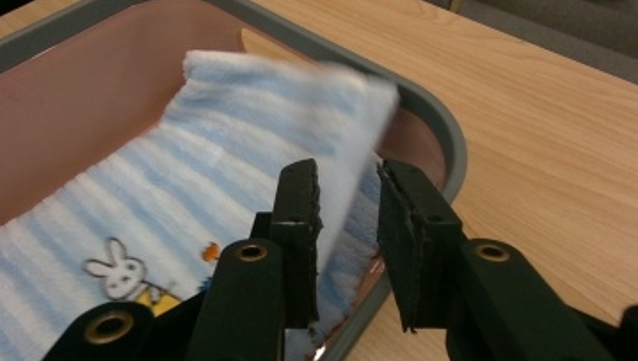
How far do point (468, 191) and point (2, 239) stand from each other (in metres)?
0.26

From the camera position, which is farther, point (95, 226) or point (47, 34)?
point (95, 226)

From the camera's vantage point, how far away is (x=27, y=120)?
18.7 cm

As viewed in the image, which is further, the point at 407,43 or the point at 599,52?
the point at 599,52

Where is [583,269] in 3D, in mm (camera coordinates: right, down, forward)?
(139, 47, 204)

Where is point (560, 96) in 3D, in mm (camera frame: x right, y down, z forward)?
(173, -60, 274)

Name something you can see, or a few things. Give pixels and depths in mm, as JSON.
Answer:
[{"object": "tray", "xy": [438, 132], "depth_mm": 145}]

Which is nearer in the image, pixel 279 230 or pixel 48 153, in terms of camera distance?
pixel 279 230

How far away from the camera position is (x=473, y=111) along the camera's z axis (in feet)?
0.87

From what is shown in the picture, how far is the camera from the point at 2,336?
0.17 m

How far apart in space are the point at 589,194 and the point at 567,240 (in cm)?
3.8

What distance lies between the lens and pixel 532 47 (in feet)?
1.00

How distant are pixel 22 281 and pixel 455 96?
279 millimetres

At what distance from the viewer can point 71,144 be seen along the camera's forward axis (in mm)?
212

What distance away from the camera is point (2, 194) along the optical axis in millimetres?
197

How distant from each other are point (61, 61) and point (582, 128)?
313 mm

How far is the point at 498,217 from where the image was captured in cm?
22.1

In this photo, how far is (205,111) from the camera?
0.21 meters
